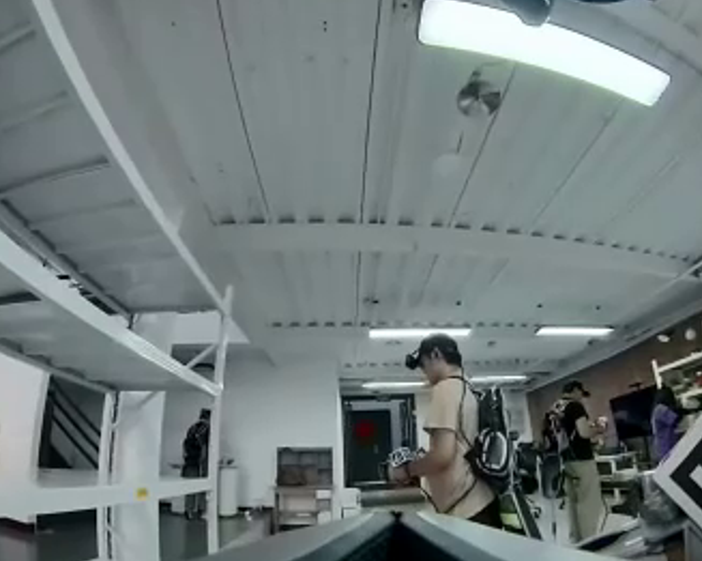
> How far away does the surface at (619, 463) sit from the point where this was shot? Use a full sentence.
The camera sees the surface at (619, 463) at a depth of 3.4 meters.
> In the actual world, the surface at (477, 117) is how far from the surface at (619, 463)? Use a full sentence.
The vector from the surface at (477, 117) to the surface at (619, 463) has a length of 5.3 meters.
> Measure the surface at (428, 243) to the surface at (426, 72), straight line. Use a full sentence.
As the crow flies, the surface at (428, 243) to the surface at (426, 72) is 1.3 meters.
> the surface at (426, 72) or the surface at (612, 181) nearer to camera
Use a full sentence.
Of the surface at (426, 72) and the surface at (612, 181), the one in front from the camera's view is the surface at (426, 72).
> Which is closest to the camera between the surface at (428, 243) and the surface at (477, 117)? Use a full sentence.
Between the surface at (428, 243) and the surface at (477, 117), the one that comes first in depth is the surface at (477, 117).
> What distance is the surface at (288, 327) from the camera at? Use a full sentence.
In camera coordinates, the surface at (288, 327) has a depth of 4.2 meters.
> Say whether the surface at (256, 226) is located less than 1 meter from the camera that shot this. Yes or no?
No
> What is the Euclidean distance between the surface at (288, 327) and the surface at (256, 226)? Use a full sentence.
The estimated distance from the surface at (256, 226) to the surface at (288, 327) is 1.9 meters.
